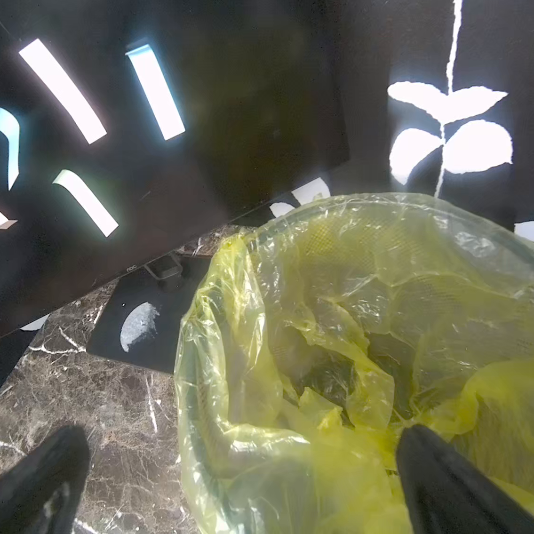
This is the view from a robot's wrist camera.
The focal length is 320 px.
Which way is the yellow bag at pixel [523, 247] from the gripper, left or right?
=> right
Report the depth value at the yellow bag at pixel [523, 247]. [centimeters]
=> 19.4 centimetres
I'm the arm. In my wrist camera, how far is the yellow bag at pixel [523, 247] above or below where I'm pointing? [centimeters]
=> up by 0.8 centimetres
